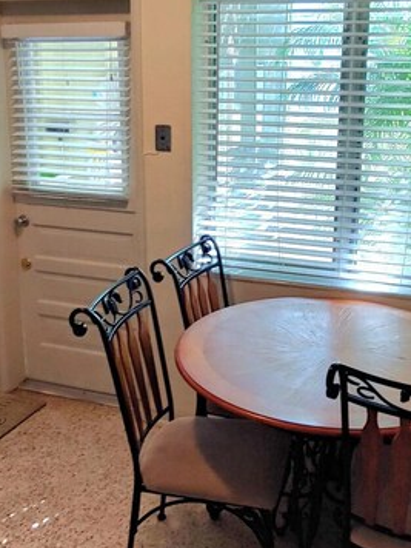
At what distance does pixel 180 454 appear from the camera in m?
2.06

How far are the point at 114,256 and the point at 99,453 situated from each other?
98 cm

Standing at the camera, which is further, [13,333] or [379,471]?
[13,333]

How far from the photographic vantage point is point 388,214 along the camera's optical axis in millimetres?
2478

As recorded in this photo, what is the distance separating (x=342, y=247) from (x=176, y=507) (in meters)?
1.33

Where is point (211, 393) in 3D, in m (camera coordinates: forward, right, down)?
(1.85, 0.03, 0.36)

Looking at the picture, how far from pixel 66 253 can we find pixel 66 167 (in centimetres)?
48

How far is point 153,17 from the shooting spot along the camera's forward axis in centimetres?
261

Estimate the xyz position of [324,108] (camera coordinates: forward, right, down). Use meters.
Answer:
(2.46, 0.52, -0.73)

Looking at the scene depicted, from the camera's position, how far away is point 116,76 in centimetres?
287

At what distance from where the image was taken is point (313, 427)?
1.66 metres

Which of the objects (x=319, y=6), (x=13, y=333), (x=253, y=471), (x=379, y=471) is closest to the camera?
(x=379, y=471)

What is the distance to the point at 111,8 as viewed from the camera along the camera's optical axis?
2.83 metres

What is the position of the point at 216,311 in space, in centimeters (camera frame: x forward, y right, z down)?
(254, 6, 15)

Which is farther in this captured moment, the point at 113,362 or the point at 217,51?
the point at 217,51

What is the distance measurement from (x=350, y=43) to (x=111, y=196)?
1.41m

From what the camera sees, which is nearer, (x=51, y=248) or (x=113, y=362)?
(x=113, y=362)

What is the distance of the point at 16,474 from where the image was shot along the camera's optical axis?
2762mm

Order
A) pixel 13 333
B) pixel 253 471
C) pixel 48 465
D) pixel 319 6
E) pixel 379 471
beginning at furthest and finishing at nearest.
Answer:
pixel 13 333 > pixel 48 465 > pixel 319 6 > pixel 253 471 > pixel 379 471

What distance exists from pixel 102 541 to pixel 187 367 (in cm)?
85

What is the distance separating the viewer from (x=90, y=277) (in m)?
3.26

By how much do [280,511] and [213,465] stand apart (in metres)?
0.68

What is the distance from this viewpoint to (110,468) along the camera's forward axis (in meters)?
2.79
